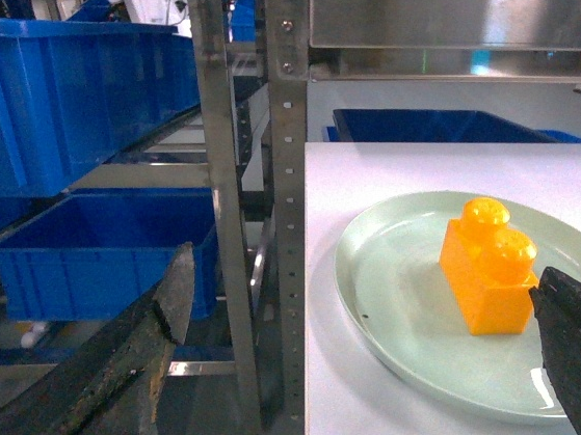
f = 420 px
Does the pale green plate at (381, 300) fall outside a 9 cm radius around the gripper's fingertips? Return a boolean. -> true
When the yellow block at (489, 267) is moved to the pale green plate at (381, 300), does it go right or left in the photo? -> left
